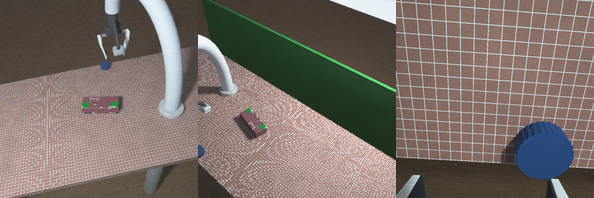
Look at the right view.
Question: how far is the cap seen at (x=543, y=150) from the surface at (x=567, y=72) in real life
(in cm) Just the number.
Answer: 6.7

Question: In this picture, how far from the camera is the cap seen at (x=543, y=150), in cm? Just the number.
Answer: 14.7

Question: Estimate the true distance between the surface at (x=592, y=62) and the surface at (x=396, y=148). (in cm) Just the number.
Answer: 18.8

Question: Please identify which of the surface at (x=458, y=169) and the surface at (x=592, y=62) is nearest the camera.
Answer: surface at (x=592, y=62)

Question: From the camera, how far is the surface at (x=567, y=72), in cm? Just the number.
Answer: 14.2

Question: dist the surface at (x=458, y=169) to the surface at (x=562, y=110), in cm? Just the number.
Answer: 137.7

Question: What distance separates the surface at (x=562, y=110) from the camera, in cm? Just the number.
Answer: 15.3

Question: distance the surface at (x=485, y=122) and the surface at (x=427, y=100)
(in cm) Just the number.
Answer: 5.2

